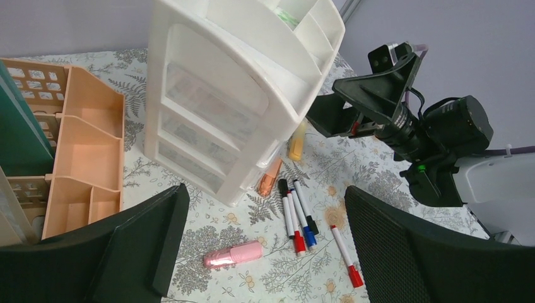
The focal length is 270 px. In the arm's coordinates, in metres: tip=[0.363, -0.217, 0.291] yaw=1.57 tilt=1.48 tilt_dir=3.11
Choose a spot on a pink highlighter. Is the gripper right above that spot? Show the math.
Pink highlighter: at (244, 252)
Going straight down, the gripper lands at: (190, 277)
Error right in the picture ≈ 0.069 m
Error up in the picture ≈ 0.037 m
Picture right, in the arm's axes = (cos(yaw), sin(yaw)) = (cos(1.57), sin(1.57)) = (0.001, 1.000)
Picture up, in the arm's axes = (-sin(yaw), cos(yaw)) = (-1.000, 0.001)
Move = error right × picture right + error up × picture up = 0.069 × (0.001, 1.000) + 0.037 × (-1.000, 0.001) = (-0.037, 0.069) m
Goal = tip + move = (0.363, -0.217) + (-0.037, 0.069) = (0.326, -0.148) m
Length of the move = √((-0.037)² + 0.069²) = 0.078 m
Lined up (within 0.02 m)? 0.078 ≥ 0.02, so no
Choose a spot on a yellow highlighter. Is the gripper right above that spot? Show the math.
Yellow highlighter: at (296, 158)
Going straight down, the gripper lands at: (190, 277)
Error right in the picture ≈ 0.164 m
Error up in the picture ≈ 0.224 m
Picture right, in the arm's axes = (cos(yaw), sin(yaw)) = (cos(1.57), sin(1.57)) = (0.001, 1.000)
Picture up, in the arm's axes = (-sin(yaw), cos(yaw)) = (-1.000, 0.001)
Move = error right × picture right + error up × picture up = 0.164 × (0.001, 1.000) + 0.224 × (-1.000, 0.001) = (-0.224, 0.164) m
Goal = tip + move = (0.363, -0.217) + (-0.224, 0.164) = (0.139, -0.053) m
Length of the move = √((-0.224)² + 0.164²) = 0.278 m
Lined up (within 0.02 m)? 0.278 ≥ 0.02, so no
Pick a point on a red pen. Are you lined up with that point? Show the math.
Red pen: at (353, 279)
Going straight down, the gripper lands at: (190, 277)
Error right in the picture ≈ 0.261 m
Error up in the picture ≈ 0.014 m
Picture right, in the arm's axes = (cos(yaw), sin(yaw)) = (cos(1.57), sin(1.57)) = (0.001, 1.000)
Picture up, in the arm's axes = (-sin(yaw), cos(yaw)) = (-1.000, 0.001)
Move = error right × picture right + error up × picture up = 0.261 × (0.001, 1.000) + 0.014 × (-1.000, 0.001) = (-0.014, 0.261) m
Goal = tip + move = (0.363, -0.217) + (-0.014, 0.261) = (0.349, 0.044) m
Length of the move = √((-0.014)² + 0.261²) = 0.261 m
Lined up (within 0.02 m)? 0.261 ≥ 0.02, so no
